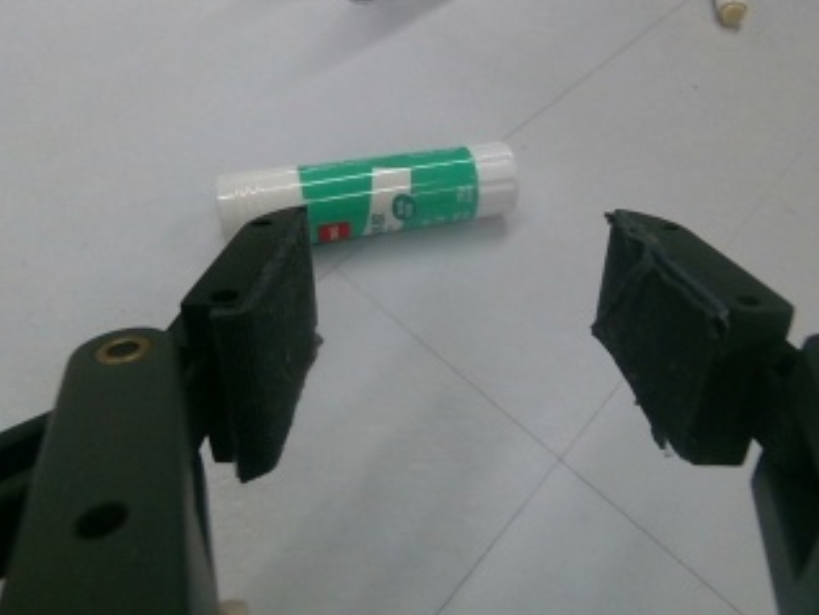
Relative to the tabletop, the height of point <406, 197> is 1.9 cm.
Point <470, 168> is 2.3 cm above the tabletop.
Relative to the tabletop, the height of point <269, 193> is 2.2 cm.
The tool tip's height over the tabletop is 6.4 cm.
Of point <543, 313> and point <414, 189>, point <543, 313> is lower.
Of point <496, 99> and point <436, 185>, point <436, 185> is higher.
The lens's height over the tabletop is 15.2 cm.
